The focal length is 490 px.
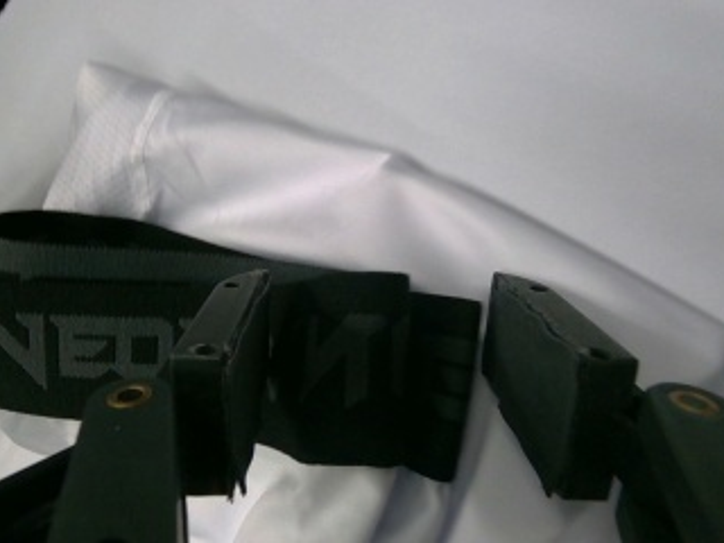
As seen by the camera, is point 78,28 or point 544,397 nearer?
point 544,397

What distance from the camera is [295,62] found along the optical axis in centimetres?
18.4

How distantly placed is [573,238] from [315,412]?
6.9 centimetres

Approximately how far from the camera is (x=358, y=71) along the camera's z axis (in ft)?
0.543

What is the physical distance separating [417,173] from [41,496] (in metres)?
0.114

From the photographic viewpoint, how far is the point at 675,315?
0.099m

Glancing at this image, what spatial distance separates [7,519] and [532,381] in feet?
0.244

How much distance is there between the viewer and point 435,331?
0.099 metres

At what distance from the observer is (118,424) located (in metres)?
0.058

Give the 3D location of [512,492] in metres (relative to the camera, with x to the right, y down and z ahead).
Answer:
(0.031, 0.046, 0.104)

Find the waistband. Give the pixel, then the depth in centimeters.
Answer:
(80, 329), 12.1 centimeters

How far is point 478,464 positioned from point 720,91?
3.71 inches

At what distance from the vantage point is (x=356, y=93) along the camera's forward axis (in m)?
0.163

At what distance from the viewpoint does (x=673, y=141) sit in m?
0.109

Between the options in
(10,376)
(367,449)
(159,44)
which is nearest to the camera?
(367,449)

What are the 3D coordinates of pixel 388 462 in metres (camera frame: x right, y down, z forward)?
(0.005, 0.038, 0.099)

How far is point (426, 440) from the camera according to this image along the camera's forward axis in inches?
3.98

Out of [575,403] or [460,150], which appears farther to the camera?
[460,150]
